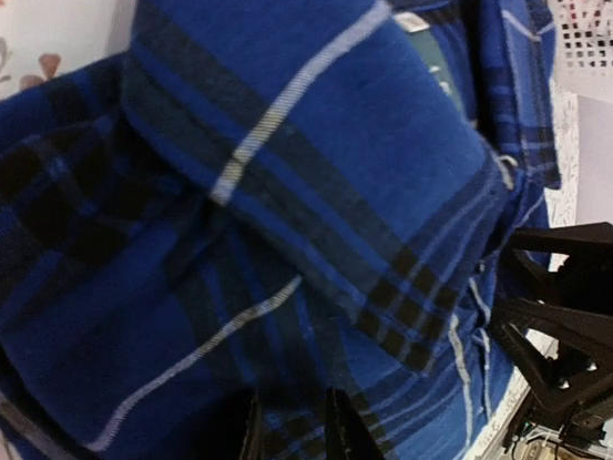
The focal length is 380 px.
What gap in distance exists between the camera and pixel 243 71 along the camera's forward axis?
0.055 m

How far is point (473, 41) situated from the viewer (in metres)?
0.116

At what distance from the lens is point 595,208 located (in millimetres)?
532

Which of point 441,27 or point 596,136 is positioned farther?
point 596,136

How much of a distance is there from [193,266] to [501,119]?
111mm

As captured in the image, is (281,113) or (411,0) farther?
(411,0)

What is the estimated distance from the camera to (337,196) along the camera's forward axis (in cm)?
7.0

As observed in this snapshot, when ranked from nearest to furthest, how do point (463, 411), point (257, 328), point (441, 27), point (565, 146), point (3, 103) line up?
point (3, 103) → point (257, 328) → point (441, 27) → point (463, 411) → point (565, 146)

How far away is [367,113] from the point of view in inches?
2.57

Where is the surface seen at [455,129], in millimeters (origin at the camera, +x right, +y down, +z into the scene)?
(32, -22, 76)

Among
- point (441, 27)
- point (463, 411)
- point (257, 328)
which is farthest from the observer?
point (463, 411)

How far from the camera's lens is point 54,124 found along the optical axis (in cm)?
5.7

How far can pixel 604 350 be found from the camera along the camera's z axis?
12.4cm

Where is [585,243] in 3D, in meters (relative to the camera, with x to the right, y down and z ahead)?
(0.154, 0.009, 0.169)

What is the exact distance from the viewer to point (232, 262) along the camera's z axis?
0.077 meters

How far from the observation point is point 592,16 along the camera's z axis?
264mm

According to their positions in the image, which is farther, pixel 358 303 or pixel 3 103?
pixel 358 303

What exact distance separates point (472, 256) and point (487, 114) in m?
0.058

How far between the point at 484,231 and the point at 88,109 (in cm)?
10.0

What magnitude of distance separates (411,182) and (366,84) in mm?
24

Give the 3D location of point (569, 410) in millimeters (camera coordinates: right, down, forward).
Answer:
(403, 280, 439)

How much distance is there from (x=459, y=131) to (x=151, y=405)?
0.086 meters

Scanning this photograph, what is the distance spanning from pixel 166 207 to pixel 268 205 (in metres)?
0.020
